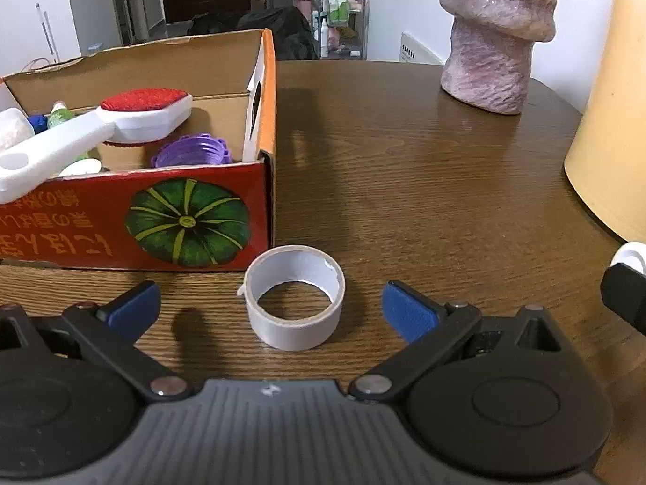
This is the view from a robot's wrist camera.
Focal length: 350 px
Suppose a half-photo thumbnail must exclude the pink vase. Which half, left or right, should it show? Format: JSON

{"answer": "left"}

Would cropping away the left half of this picture keep the pink vase in view? Format: JSON

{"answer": "yes"}

Which way should the gripper drift, right or left, to steer clear of the orange cardboard box at (40, 232)? Format: JSON

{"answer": "right"}

A helper must lay a rope straight from the camera to one object. Which requires the shortest rope, the pink vase or the grey tape roll? Format: JSON

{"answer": "the grey tape roll"}

Which way should the orange cardboard box at (40, 232) slide to reach the nearer side edge of the photo, left or right? Format: JSON

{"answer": "left"}

